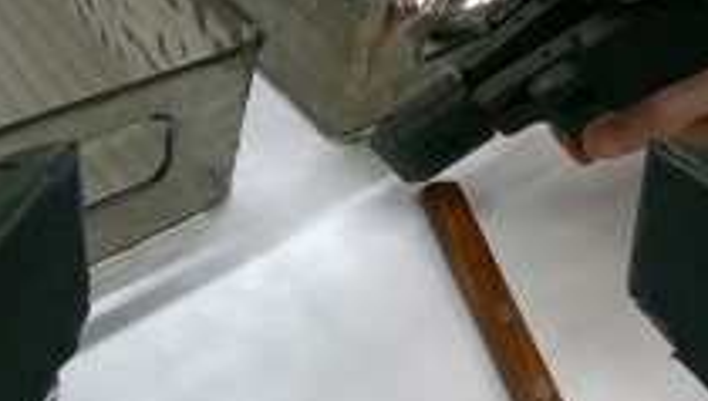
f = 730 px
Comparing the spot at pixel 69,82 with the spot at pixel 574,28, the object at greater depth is the spot at pixel 69,82.
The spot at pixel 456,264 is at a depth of 11 inches.
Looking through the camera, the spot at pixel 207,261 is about 10 inches away.
